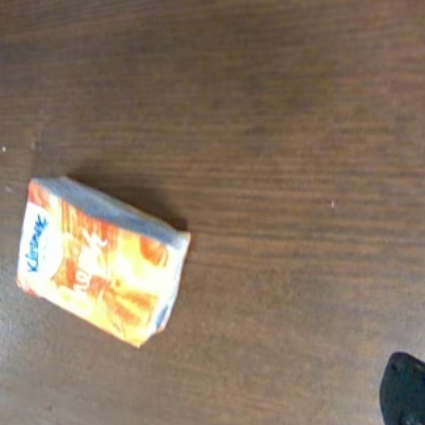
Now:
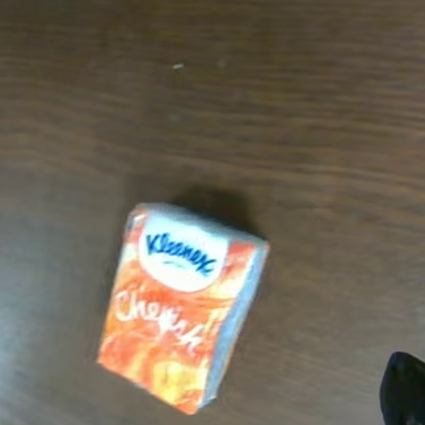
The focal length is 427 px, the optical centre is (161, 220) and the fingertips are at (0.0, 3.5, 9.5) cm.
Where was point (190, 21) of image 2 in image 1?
[6, 112]
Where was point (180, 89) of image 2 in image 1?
[8, 167]
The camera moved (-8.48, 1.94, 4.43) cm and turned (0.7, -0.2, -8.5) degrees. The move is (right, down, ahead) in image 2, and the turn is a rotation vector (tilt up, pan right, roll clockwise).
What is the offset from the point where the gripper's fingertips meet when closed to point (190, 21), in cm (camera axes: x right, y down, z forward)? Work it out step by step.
In image 1: (6, 112)
Lens distortion: small
Without the rotation = (6, 112) rotated by (-0.7, 0.2, 8.5) degrees = (25, 96)
Shift in x = 25 - 190 = -165 px
Pixels from centre = 25 - 161 = -136 px
Depth = (focal length × move right - pixels from centre × move ahead) / shift = (427 × (-8.48) - (-136) × 4.43) / (-165) = (-3620.96 - (-602.48)) / (-165) = -3018.48 / (-165) = 18.3 cm
Right of the camera = (x - centre x) × depth / focal length = (190 - 161) × 18.3 / 427 = 1.2 cm
Down from the camera = (y - centre y) × depth / focal length = (21 - 220) × 18.3 / 427 = -8.5 cm
From the fingertips = (right, down, depth) - fingertips = (1.2, -8.5, 18.3) - (0.0, 3.5, 9.5) = (1.2, -12.0, 8.8) cm
Between the fingers? no
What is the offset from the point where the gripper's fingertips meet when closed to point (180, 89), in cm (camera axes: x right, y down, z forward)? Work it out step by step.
In image 1: (8, 167)
Lens distortion: small
Without the rotation = (8, 167) rotated by (-0.7, 0.2, 8.5) degrees = (19, 150)
Shift in x = 19 - 180 = -161 px
Pixels from centre = 19 - 161 = -142 px
Depth = (focal length × move right - pixels from centre × move ahead) / shift = (427 × (-8.48) - (-142) × 4.43) / (-161) = (-3620.96 - (-629.06)) / (-161) = -2991.9 / (-161) = 18.6 cm
Right of the camera = (x - centre x) × depth / focal length = (180 - 161) × 18.6 / 427 = 0.8 cm
Down from the camera = (y - centre y) × depth / focal length = (89 - 220) × 18.6 / 427 = -5.7 cm
From the fingertips = (right, down, depth) - fingertips = (0.8, -5.7, 18.6) - (0.0, 3.5, 9.5) = (0.8, -9.2, 9.1) cm
Between the fingers? no
